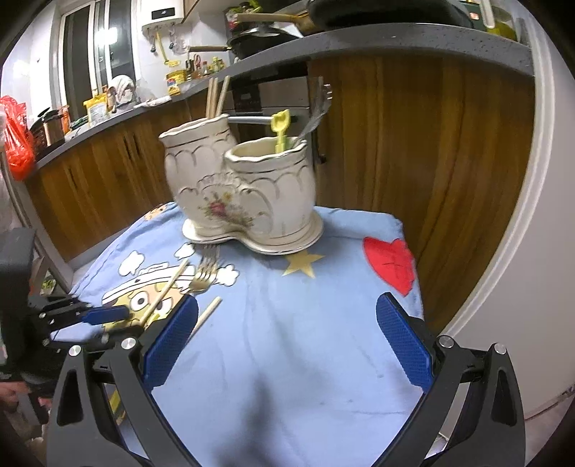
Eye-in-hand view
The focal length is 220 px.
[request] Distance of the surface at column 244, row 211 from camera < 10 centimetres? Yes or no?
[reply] no
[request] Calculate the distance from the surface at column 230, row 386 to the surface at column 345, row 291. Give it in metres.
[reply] 0.132
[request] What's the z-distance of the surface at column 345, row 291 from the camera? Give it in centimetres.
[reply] 20.0
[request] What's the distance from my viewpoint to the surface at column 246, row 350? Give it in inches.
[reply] 6.4
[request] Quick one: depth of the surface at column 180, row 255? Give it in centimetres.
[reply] 27.0
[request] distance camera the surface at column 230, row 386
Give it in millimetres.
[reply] 137
